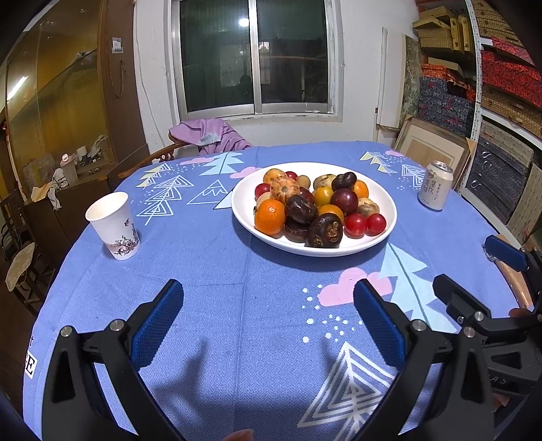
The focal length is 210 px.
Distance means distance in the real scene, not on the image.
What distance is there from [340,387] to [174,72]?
5.418ft

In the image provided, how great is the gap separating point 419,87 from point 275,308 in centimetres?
184.7

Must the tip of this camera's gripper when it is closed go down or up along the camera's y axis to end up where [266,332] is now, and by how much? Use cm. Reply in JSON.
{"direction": "down", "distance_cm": 6.9}

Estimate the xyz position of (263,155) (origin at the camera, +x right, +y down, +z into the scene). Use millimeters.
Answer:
(-13, -179, 529)

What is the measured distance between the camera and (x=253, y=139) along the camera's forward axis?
1332 mm

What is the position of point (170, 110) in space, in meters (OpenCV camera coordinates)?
(-0.645, -0.746, 1.122)

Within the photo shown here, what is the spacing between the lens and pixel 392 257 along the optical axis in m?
0.243

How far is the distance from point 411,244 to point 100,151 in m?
1.577

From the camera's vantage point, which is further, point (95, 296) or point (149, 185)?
point (149, 185)

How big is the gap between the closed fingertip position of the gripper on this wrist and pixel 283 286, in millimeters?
101

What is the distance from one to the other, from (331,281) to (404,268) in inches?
4.20

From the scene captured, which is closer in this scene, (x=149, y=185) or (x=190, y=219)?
(x=190, y=219)

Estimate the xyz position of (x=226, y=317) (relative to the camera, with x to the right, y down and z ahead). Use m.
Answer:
(-0.042, 0.095, 0.194)

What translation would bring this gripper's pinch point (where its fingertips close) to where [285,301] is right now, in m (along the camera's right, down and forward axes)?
(0.019, 0.047, 0.078)

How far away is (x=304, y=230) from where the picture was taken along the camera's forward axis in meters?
0.251

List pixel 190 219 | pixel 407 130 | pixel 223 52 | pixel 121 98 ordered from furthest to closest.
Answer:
1. pixel 407 130
2. pixel 223 52
3. pixel 121 98
4. pixel 190 219

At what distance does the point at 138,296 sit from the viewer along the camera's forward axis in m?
0.208

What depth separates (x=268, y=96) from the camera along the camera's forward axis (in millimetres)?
1269

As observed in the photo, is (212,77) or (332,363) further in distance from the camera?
(212,77)

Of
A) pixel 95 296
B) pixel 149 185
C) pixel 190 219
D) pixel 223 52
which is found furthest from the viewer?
pixel 223 52

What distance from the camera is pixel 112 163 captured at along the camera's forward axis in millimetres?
877

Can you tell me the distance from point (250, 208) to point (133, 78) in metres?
1.354

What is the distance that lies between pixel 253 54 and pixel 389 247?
1.433m

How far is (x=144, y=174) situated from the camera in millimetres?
494

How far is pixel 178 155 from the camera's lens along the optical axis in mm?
1264

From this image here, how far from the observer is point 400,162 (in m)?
0.502

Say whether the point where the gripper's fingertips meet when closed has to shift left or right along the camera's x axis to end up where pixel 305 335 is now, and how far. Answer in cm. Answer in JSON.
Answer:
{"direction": "right", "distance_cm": 3.6}
